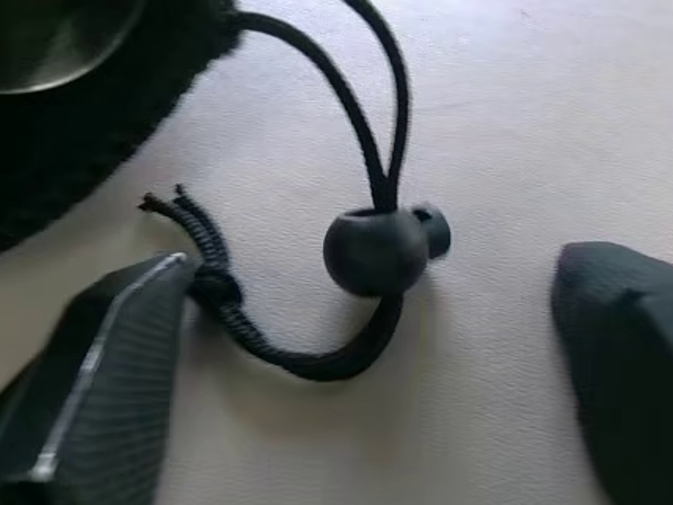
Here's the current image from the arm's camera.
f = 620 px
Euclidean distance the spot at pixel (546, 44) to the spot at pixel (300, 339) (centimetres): 9.0
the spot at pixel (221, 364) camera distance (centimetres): 9.8
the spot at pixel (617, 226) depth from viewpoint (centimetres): 11.2
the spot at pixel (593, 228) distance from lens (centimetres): 11.1
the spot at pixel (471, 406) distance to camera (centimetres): 9.5
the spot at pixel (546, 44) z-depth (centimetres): 13.9
